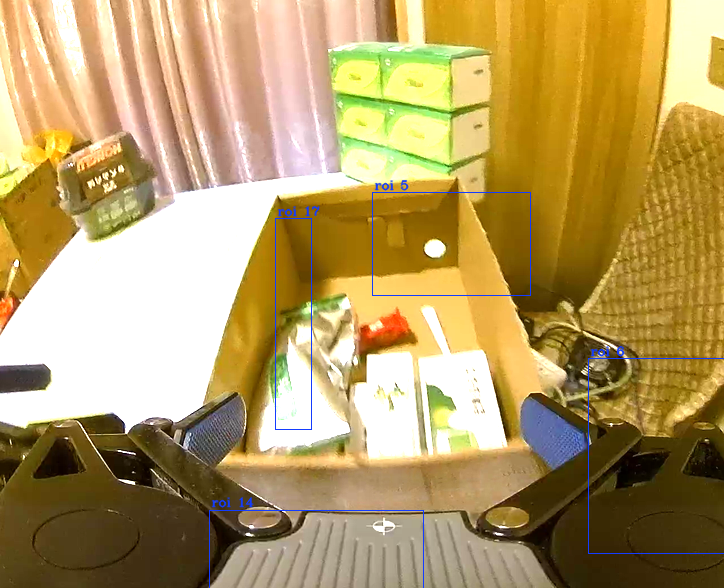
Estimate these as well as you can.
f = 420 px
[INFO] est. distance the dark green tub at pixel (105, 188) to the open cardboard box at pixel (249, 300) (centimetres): 55.3
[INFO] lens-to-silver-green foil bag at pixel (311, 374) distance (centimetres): 33.3
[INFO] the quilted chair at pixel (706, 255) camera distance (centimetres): 52.0
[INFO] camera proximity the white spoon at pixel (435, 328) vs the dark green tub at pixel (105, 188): white spoon
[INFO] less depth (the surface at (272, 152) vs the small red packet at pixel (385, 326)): small red packet at pixel (385, 326)
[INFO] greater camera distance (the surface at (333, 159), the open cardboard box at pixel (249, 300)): surface at (333, 159)
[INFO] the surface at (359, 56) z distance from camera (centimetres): 60.1
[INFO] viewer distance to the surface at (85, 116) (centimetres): 146.6
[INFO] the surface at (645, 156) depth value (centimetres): 74.3
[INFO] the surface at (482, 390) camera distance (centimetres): 31.8
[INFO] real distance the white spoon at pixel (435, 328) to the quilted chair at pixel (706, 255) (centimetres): 49.7
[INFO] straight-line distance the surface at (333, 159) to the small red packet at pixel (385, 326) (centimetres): 137.5
